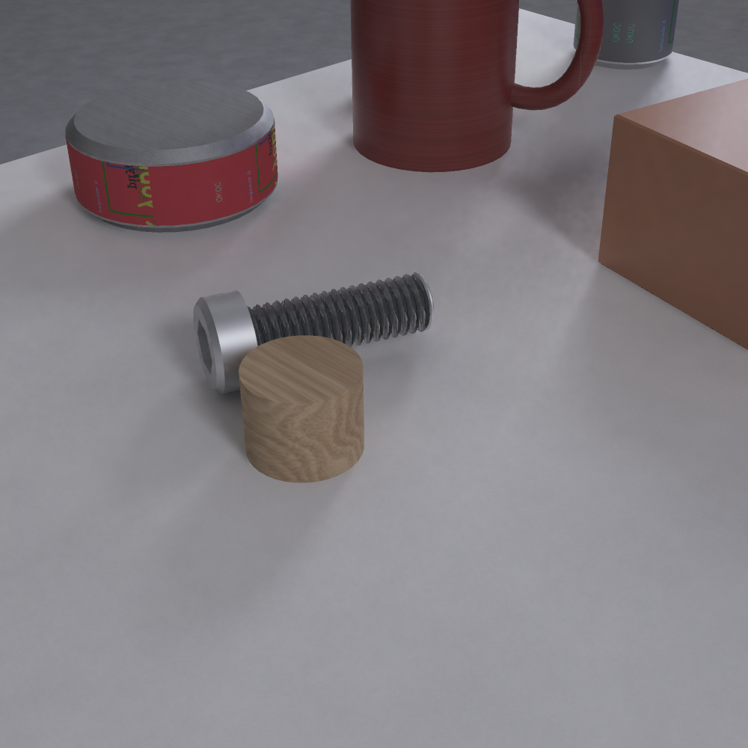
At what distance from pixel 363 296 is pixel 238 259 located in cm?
8.9

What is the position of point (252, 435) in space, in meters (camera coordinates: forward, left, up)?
(0.329, 0.035, -0.018)

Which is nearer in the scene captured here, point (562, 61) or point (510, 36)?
point (510, 36)

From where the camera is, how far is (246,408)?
326mm

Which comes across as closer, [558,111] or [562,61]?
[558,111]

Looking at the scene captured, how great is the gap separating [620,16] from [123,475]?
394 mm

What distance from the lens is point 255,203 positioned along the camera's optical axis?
18.53 inches

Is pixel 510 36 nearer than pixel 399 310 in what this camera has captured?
No

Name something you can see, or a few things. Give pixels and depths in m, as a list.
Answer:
- bolt (307,317): 0.362 m
- can (173,155): 0.442 m

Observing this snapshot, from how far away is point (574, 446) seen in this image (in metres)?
0.343

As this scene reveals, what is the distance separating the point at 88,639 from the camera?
281 millimetres

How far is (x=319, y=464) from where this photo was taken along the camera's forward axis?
32.7 centimetres

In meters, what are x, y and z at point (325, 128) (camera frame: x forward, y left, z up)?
(0.552, 0.023, 0.117)

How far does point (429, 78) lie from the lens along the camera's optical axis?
0.485 meters

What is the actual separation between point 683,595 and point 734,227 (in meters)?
0.137

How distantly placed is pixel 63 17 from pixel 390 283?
11.929 feet

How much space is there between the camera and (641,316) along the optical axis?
1.326 feet

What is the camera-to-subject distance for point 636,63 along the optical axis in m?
0.611
